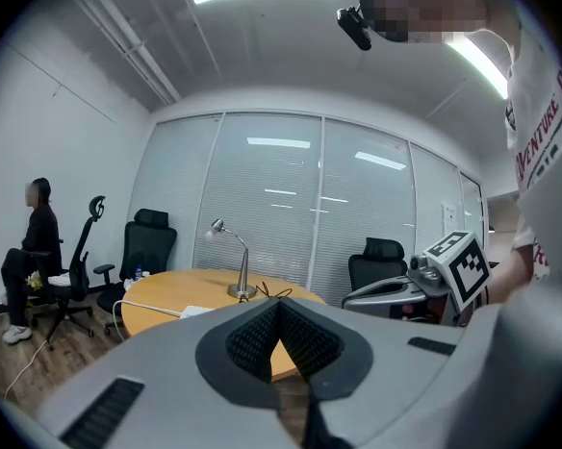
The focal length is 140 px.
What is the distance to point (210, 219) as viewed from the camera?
1.270m

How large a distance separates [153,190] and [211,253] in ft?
3.502

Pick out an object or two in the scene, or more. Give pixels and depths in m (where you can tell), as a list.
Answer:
- lamp (242, 273): 0.715 m
- strip (197, 311)

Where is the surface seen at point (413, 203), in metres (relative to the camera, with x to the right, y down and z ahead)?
(1.416, -0.233, 1.240)

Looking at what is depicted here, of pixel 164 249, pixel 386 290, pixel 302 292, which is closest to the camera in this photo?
pixel 386 290

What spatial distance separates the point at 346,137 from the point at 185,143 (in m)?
1.793

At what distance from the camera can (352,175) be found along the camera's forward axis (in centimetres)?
127.7

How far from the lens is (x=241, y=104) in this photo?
4.573 feet

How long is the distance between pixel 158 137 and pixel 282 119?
1633 mm

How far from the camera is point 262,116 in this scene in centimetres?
136.8

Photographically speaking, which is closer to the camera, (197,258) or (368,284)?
(368,284)

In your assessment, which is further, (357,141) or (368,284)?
(357,141)

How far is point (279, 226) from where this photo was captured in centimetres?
124.5

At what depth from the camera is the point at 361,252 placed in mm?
1204

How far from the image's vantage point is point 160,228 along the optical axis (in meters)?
1.171

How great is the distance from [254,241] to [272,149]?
897 mm

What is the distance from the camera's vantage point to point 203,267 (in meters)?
1.232

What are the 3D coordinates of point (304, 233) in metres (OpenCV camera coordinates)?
(0.202, 0.074, 1.233)
